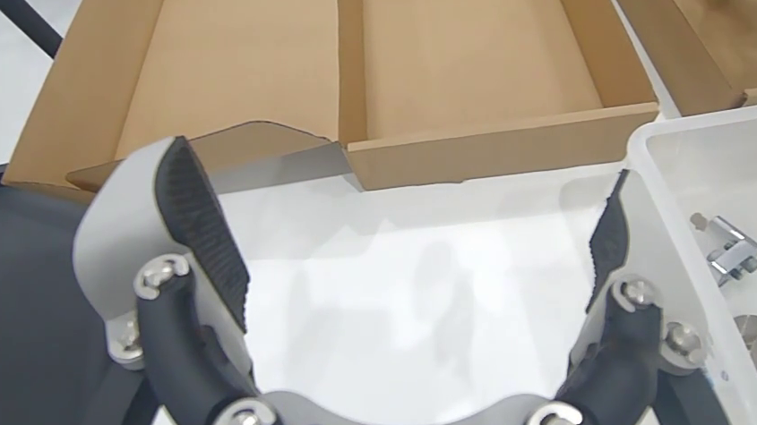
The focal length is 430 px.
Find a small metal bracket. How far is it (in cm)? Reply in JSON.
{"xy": [736, 257], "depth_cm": 27.0}
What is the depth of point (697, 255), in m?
0.21
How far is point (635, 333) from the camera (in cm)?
7.7
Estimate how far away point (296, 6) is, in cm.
37.9
